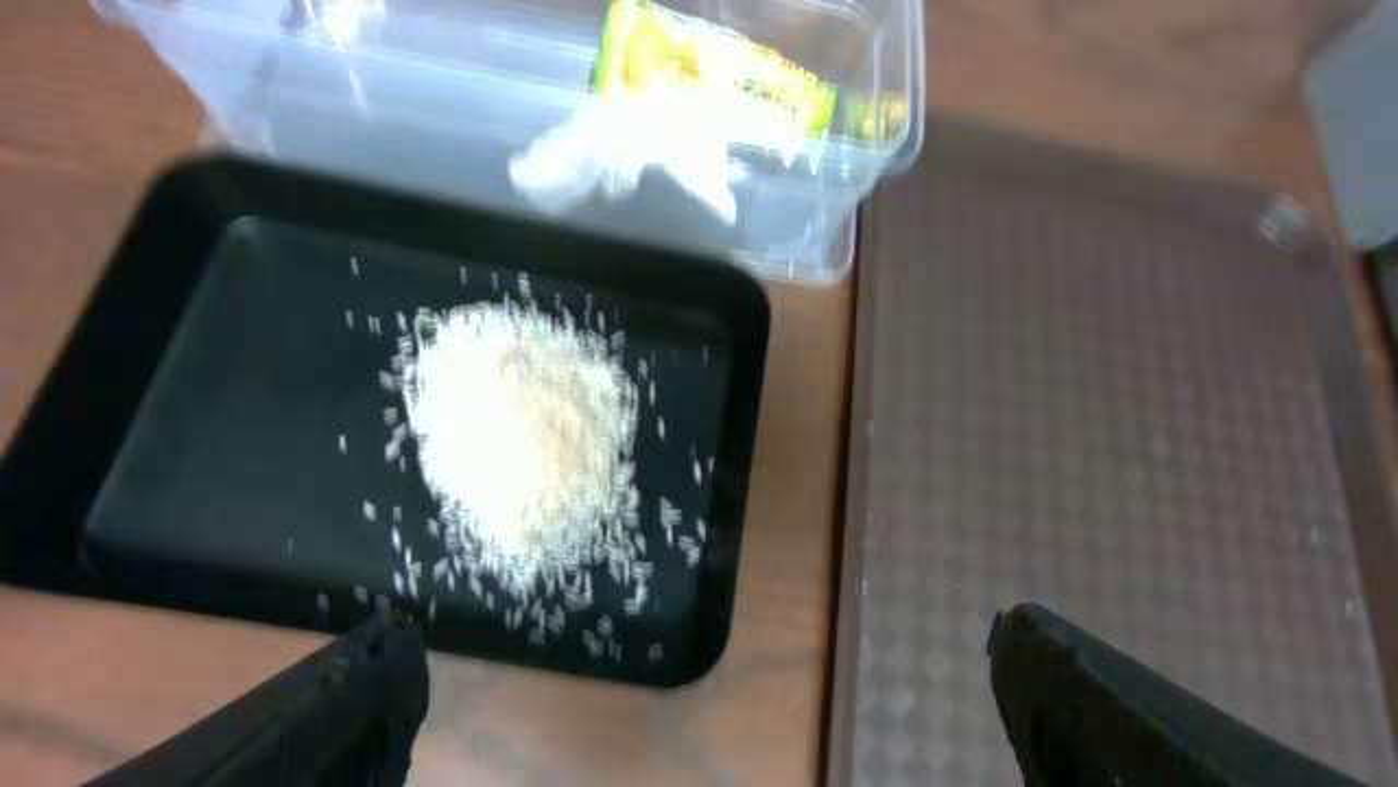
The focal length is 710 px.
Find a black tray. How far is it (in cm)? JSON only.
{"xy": [186, 492], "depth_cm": 29.2}
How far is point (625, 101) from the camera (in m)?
0.271
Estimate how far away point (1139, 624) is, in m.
0.340
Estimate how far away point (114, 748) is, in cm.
26.0
